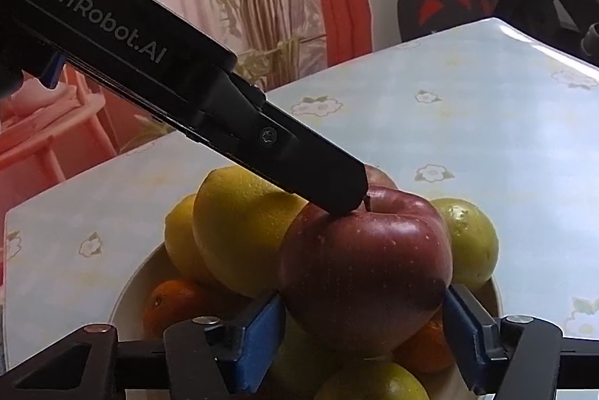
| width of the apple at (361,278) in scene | 1.9 in |
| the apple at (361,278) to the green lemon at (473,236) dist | 4.3 in |
